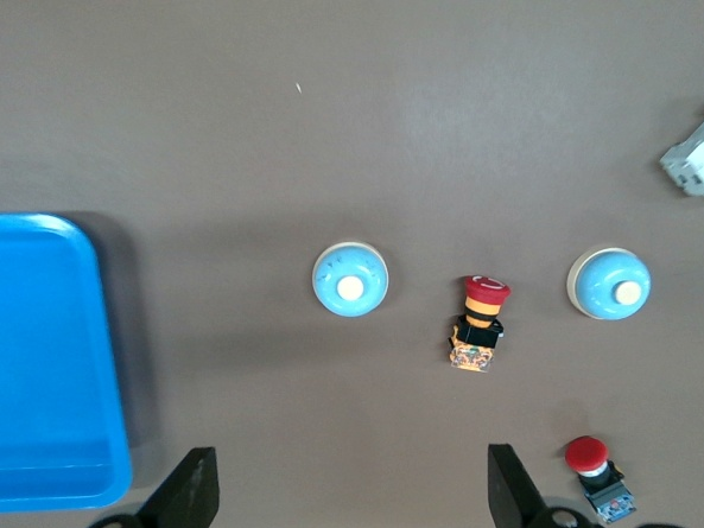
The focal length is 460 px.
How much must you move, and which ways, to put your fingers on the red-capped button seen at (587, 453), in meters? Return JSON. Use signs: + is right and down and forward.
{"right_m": 0.203, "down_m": 0.125, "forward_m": 0.245}
